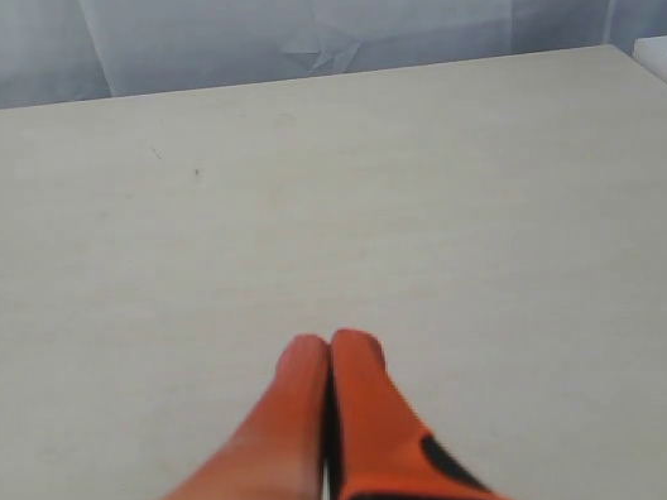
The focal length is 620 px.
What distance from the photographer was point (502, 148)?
51.4 centimetres

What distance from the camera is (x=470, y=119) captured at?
559 mm

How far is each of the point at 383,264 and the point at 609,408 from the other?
0.514 feet

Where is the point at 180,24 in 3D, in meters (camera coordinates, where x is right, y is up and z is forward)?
(-0.168, 0.246, 0.671)

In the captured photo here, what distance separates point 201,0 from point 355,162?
0.947ft

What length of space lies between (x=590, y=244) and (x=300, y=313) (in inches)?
7.68

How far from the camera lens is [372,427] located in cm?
8.4

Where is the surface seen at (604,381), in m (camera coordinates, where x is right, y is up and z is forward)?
(0.138, -0.067, 0.325)

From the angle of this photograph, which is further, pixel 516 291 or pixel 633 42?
pixel 633 42

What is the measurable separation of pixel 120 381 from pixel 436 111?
1.220ft

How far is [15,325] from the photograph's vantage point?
0.393 metres

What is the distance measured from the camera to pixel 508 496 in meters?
0.282

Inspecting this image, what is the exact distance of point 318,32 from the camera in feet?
2.257

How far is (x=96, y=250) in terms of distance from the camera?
1.469 feet

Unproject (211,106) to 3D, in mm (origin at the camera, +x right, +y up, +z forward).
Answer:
(-123, 145, 625)

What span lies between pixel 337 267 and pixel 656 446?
20.2 cm

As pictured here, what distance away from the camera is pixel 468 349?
13.70 inches

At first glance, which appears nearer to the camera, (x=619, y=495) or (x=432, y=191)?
(x=619, y=495)

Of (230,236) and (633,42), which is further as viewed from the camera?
(633,42)

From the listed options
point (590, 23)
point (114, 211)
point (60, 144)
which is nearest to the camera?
point (114, 211)

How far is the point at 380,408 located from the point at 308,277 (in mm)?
317

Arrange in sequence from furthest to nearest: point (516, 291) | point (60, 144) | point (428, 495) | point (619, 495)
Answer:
1. point (60, 144)
2. point (516, 291)
3. point (619, 495)
4. point (428, 495)

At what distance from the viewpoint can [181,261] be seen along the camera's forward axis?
1.410 feet
